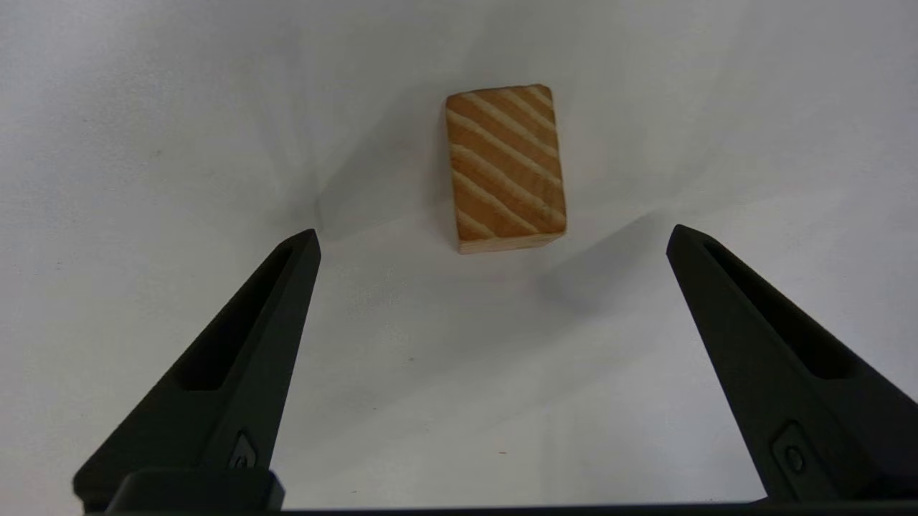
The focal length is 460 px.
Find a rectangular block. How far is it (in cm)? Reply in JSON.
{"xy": [505, 169], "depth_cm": 10.3}
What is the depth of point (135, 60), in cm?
9.6
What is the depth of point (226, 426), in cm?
7.0
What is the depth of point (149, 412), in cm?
6.9
